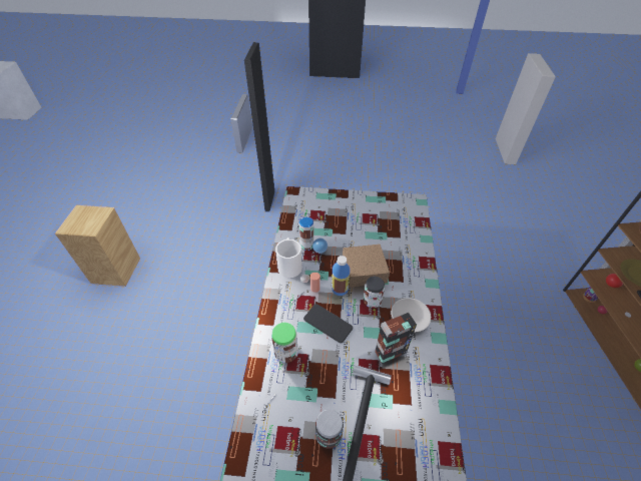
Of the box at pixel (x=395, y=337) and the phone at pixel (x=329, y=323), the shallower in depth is the box.
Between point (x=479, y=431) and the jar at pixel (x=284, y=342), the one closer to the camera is the jar at pixel (x=284, y=342).
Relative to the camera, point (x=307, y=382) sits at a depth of 1.16m.
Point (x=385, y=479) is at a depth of 0.99m.
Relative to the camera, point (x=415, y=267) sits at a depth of 1.45m.
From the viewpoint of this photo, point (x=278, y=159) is 2.90m away.
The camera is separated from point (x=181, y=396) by 1.73m.
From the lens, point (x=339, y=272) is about 1.28m away.
